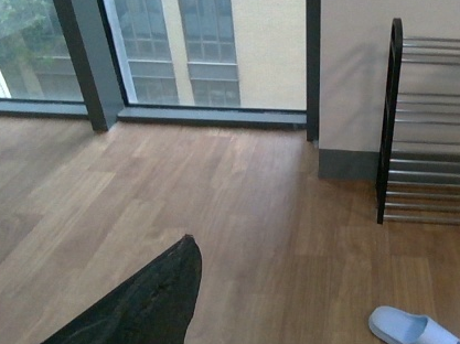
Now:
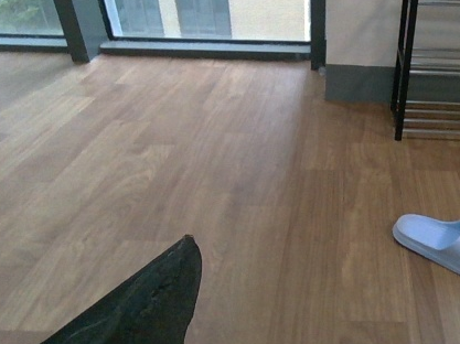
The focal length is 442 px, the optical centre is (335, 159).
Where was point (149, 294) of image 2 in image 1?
on the gripper
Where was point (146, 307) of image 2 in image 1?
on the gripper
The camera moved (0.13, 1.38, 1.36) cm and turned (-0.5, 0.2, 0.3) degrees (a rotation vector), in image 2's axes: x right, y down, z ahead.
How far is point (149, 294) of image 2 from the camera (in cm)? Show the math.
Same point in image 1: it moves with the camera, so can't triangulate
Estimated depth ≈ 7.8 cm
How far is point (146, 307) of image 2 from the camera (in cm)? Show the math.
Same point in image 1: it moves with the camera, so can't triangulate
Estimated depth ≈ 7.6 cm
